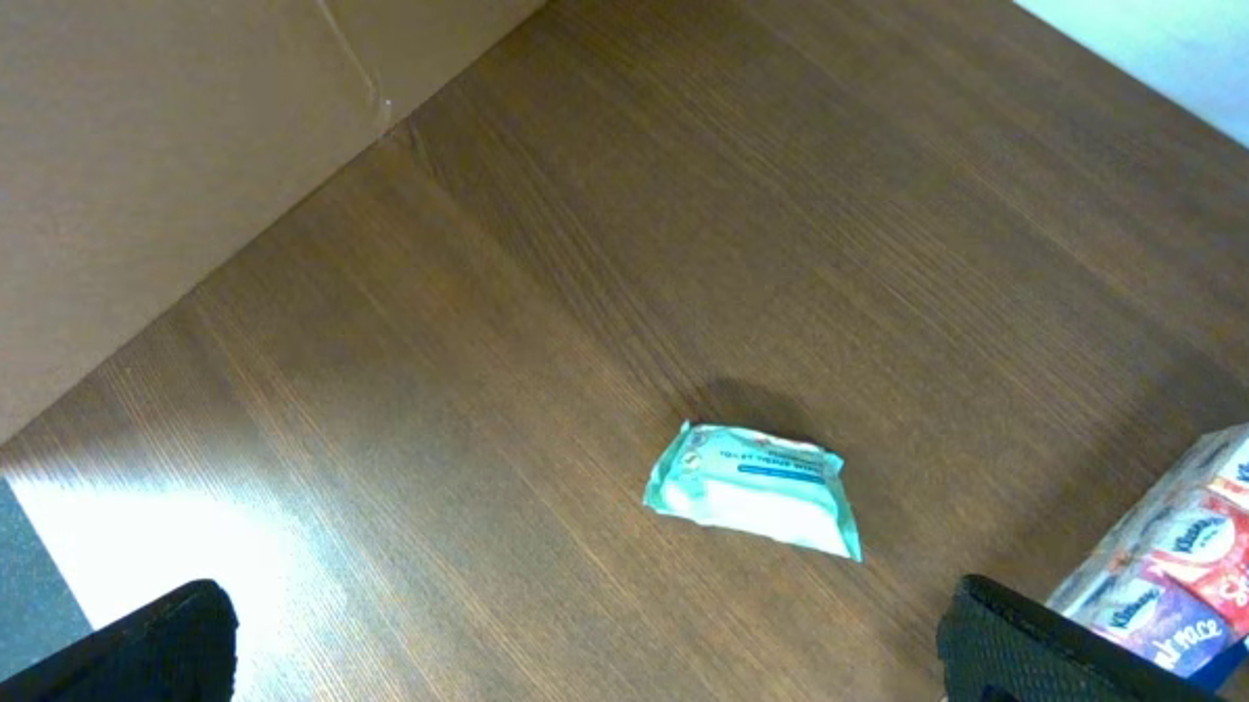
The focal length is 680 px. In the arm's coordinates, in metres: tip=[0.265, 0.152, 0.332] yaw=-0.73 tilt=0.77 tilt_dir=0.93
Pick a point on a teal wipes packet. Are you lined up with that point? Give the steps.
Teal wipes packet: pixel (748, 481)
Where the gripper would land, going straight down: (661, 601)
Offset right in the image: about 0.053 m
Offset up in the image: about 0.066 m
Image right, in the arm's axes = (cos(yaw), sin(yaw)) = (cos(-0.73), sin(-0.73)) = (0.745, -0.667)
Image up, in the arm's axes = (-sin(yaw), cos(yaw)) = (0.667, 0.745)
Move = offset right * image right + offset up * image up = 0.053 * (0.745, -0.667) + 0.066 * (0.667, 0.745) = (0.084, 0.014) m
Target = tip + move = (0.265, 0.152) + (0.084, 0.014) = (0.349, 0.166) m
Length of the move = sqrt(0.084^2 + 0.014^2) = 0.085 m
Lined up (within 0.02 m)? 0.085 >= 0.02, so no
